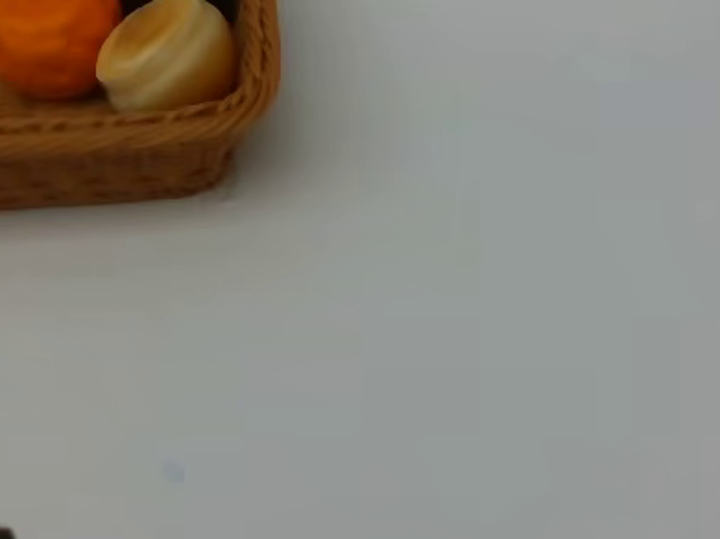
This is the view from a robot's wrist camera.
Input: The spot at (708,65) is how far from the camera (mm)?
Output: approximately 579 millimetres
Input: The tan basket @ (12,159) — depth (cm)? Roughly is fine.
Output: approximately 48 centimetres
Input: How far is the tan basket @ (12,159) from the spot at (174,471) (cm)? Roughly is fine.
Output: approximately 16 centimetres
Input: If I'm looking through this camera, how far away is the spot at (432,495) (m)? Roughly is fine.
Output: approximately 0.42 metres
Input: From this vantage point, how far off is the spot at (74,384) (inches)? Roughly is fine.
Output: approximately 18 inches
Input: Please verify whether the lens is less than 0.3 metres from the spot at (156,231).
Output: no
